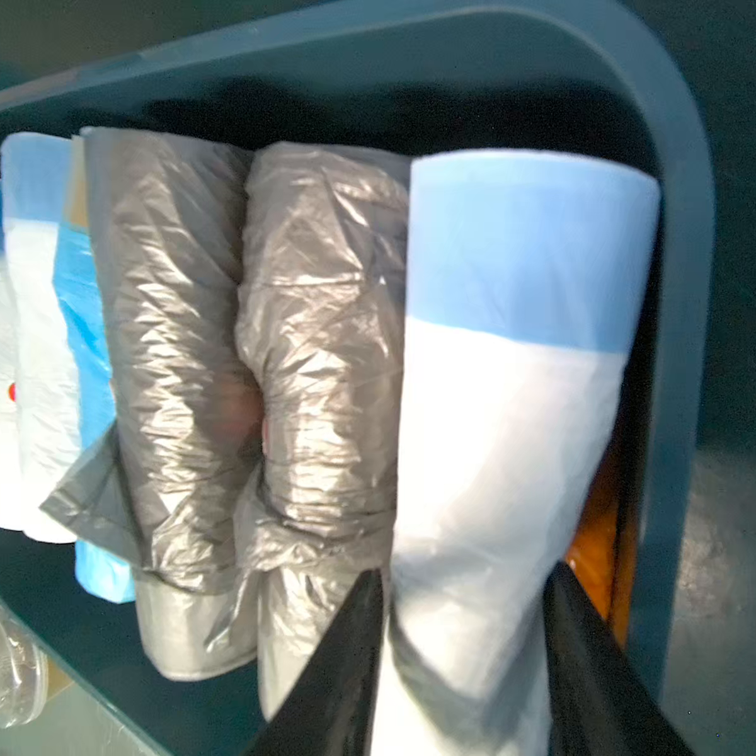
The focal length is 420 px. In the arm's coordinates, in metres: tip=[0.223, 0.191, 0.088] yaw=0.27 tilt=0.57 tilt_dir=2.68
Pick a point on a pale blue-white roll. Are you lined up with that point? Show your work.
Pale blue-white roll: pixel (530, 245)
Spot straight below the gripper: (463, 607)
Offset right in the image ≈ 0.016 m
Offset up in the image ≈ 0.071 m
Image right, in the arm's axes = (cos(yaw), sin(yaw)) = (cos(0.27), sin(0.27)) = (0.964, 0.267)
Image up, in the arm's axes = (-sin(yaw), cos(yaw)) = (-0.267, 0.964)
Move = offset right * image right + offset up * image up = 0.016 * (0.964, 0.267) + 0.071 * (-0.267, 0.964) = (-0.004, 0.073) m
Target = tip + move = (0.223, 0.191) + (-0.004, 0.073) = (0.219, 0.264) m
Length of the move = sqrt((-0.004)^2 + 0.073^2) = 0.073 m
Lined up (within 0.02 m)? 0.073 >= 0.02, so no
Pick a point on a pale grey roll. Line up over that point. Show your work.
Pale grey roll: pixel (320, 329)
Spot straight below the gripper: (463, 607)
Offset right in the image ≈ -0.034 m
Offset up in the image ≈ 0.058 m
Image right, in the arm's axes = (cos(yaw), sin(yaw)) = (cos(0.27), sin(0.27)) = (0.964, 0.267)
Image up, in the arm's axes = (-sin(yaw), cos(yaw)) = (-0.267, 0.964)
Move = offset right * image right + offset up * image up = -0.034 * (0.964, 0.267) + 0.058 * (-0.267, 0.964) = (-0.048, 0.047) m
Target = tip + move = (0.223, 0.191) + (-0.048, 0.047) = (0.175, 0.238) m
Length of the move = sqrt((-0.048)^2 + 0.047^2) = 0.067 m
Lined up before the move (within 0.02 m)? 0.067 >= 0.02, so no
